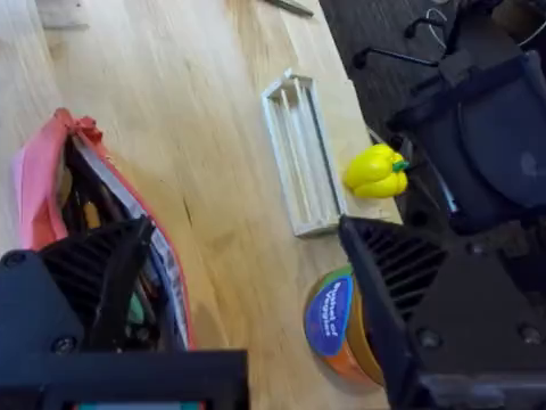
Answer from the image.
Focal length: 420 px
1. I want to know how far pixel <264, 120> is from the camera. I need it in mm. Tell me briefly.
Roughly 518 mm from the viewpoint.
2. I want to know how far pixel <187, 177> is from the camera. I need it in mm. Tell me briefly.
Roughly 437 mm from the viewpoint.
3. I want to know how far pixel <83, 63> is from the camera. I need it in mm. Tell me briefly.
Roughly 407 mm from the viewpoint.
4. I want to know how far pixel <513, 87> is from the camera. I need it in mm. Tell me briefly.
Roughly 1176 mm from the viewpoint.
5. I want to know how far pixel <14, 128> is from the camera. I need it in mm. Tell me briefly.
Roughly 355 mm from the viewpoint.
6. I want to know how far pixel <389, 180> is from the camera. I need it in mm. Tell me briefly.
Roughly 449 mm from the viewpoint.
7. please estimate depth for pixel <1, 309>
I need it in mm. Tell me briefly.
The depth is 115 mm.
